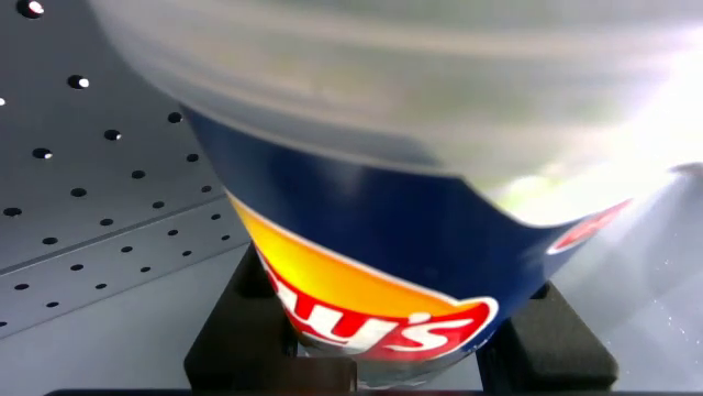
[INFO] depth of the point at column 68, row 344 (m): 0.20
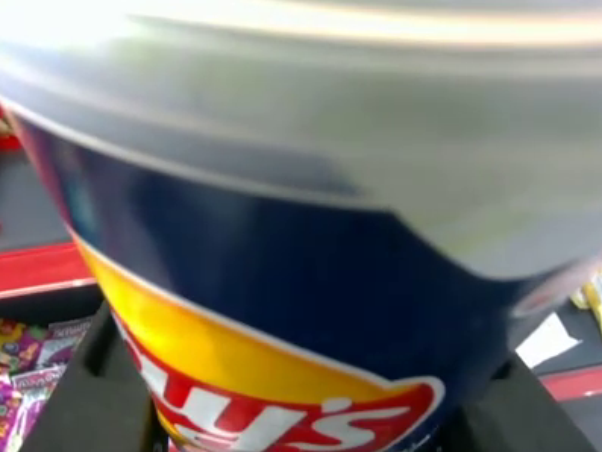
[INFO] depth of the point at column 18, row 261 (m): 0.40
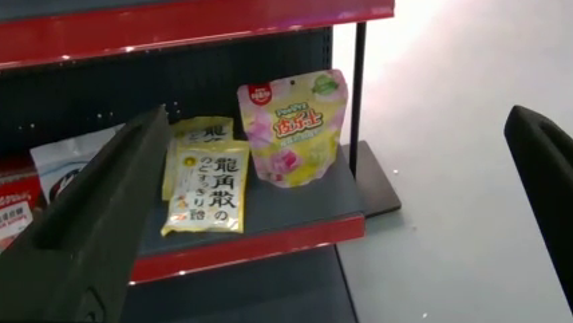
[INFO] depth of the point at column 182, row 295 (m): 1.11
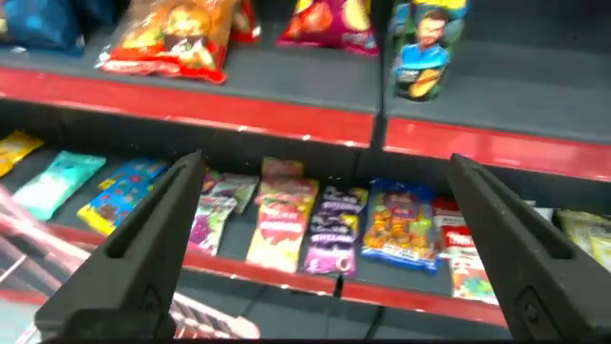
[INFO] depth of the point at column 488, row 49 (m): 0.55
